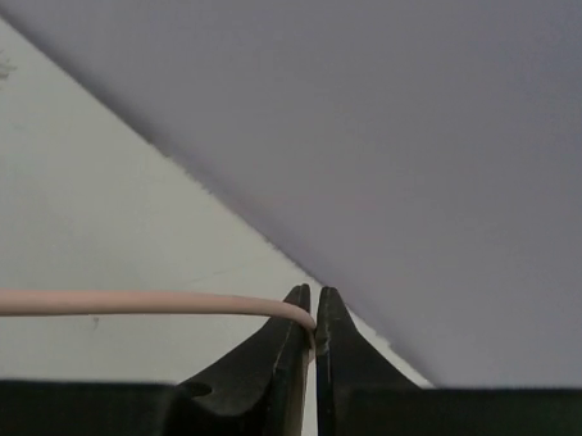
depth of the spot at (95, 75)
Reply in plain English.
Close to 526 mm.
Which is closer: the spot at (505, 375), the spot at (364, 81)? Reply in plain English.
The closer one is the spot at (364, 81).
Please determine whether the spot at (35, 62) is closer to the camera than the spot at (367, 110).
nope
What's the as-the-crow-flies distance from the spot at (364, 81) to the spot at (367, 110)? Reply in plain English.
They're about 23 mm apart.
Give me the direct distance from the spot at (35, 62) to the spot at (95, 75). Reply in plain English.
My estimate is 53 mm.
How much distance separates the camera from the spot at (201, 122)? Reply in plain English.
I'd estimate 486 mm.
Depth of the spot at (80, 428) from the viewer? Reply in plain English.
Looks like 33 mm.
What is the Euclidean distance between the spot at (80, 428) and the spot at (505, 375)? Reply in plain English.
Straight line: 495 mm.
